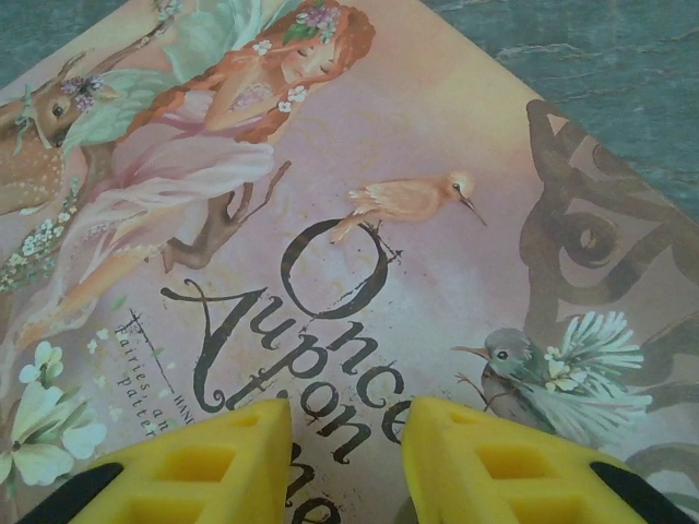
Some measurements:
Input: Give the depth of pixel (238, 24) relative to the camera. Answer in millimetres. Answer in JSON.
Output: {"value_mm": 138}
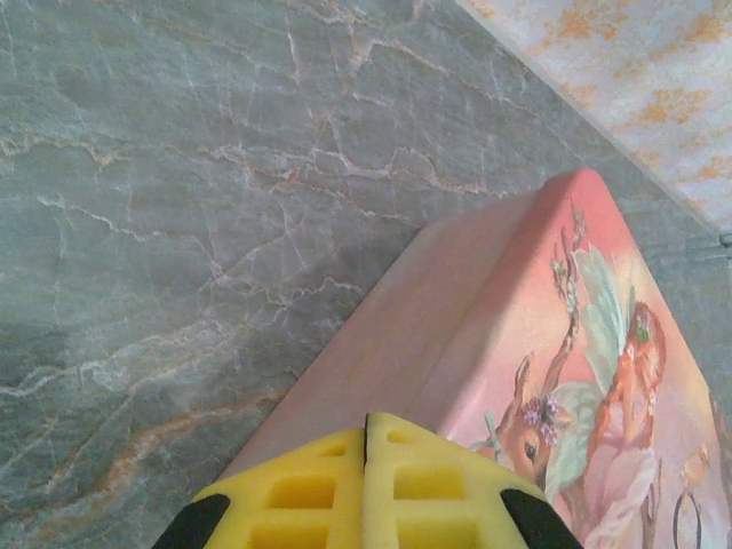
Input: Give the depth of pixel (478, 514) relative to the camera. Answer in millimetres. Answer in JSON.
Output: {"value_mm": 61}
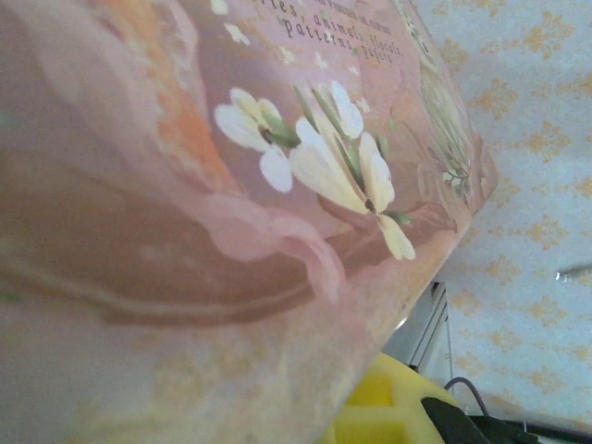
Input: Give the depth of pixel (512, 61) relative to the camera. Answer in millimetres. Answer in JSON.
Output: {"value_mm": 514}
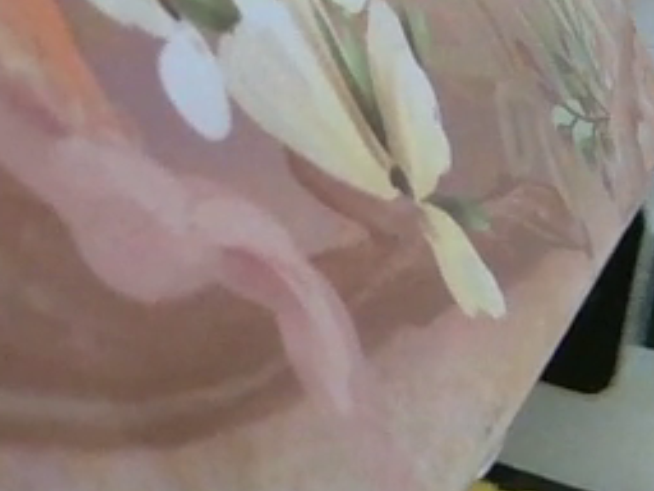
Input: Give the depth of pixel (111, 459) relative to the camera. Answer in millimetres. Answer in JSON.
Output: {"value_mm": 56}
